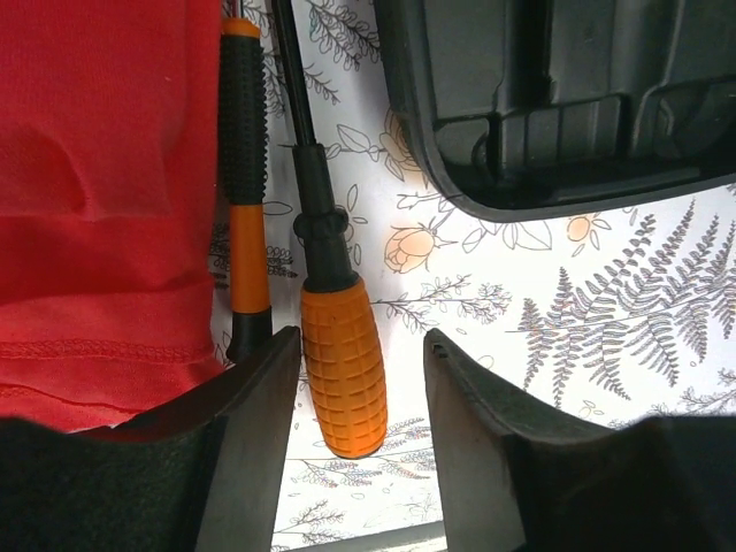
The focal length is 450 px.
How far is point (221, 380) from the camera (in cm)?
9.9
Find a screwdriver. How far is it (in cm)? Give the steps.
Location: (242, 112)
Edge pixels: (221, 182), (265, 181)
Apparent size = √((265 - 221)² + (182 - 181)²) = 44 px
Real size ≈ 1.2 cm
Distance = focal length · real size / apparent size = 450 · 1.2 / 44 = 12.3 cm
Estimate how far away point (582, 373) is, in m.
0.209
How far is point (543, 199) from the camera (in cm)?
13.1
